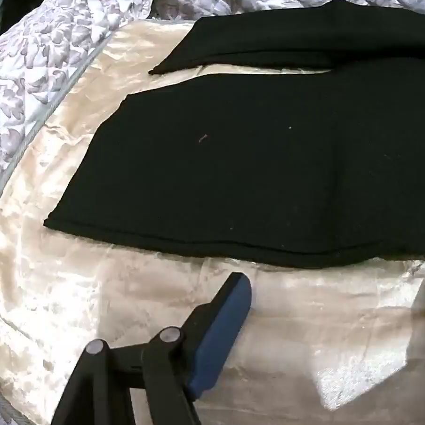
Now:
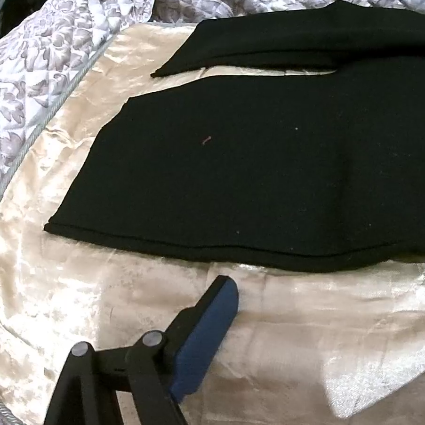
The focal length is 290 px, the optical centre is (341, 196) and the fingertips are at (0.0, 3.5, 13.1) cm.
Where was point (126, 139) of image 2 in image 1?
[124, 135]
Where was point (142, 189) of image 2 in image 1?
[140, 185]
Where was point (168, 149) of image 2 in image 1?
[165, 146]
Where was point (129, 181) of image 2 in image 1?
[127, 177]
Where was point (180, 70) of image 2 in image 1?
[177, 67]
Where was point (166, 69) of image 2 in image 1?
[164, 67]
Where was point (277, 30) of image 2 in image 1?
[275, 28]
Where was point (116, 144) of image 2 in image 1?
[114, 141]
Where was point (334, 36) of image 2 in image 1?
[332, 35]
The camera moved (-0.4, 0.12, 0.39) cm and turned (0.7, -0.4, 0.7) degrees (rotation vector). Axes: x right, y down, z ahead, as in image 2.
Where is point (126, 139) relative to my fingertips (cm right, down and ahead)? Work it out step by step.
Match in image 1: (124, 135)
Lens distortion: too large to triangulate
Estimated depth ≈ 16.4 cm
Right of the camera ≈ -15.5 cm
Down from the camera ≈ -4.2 cm
Offset = (right, down, depth) − fingertips = (-15.5, -4.2, 16.4) − (0.0, 3.5, 13.1) = (-15.5, -7.7, 3.3) cm
If I closed now, would that point be between the fingertips? no
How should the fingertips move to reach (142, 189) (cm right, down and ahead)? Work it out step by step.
Match in image 1: (140, 185)
Lens distortion: too large to triangulate
Estimated depth ≈ 13.7 cm
Right of the camera ≈ -11.3 cm
Down from the camera ≈ -0.4 cm
Offset = (right, down, depth) − fingertips = (-11.3, -0.4, 13.7) − (0.0, 3.5, 13.1) = (-11.3, -3.9, 0.6) cm
If I closed now, would that point be between the fingertips? no
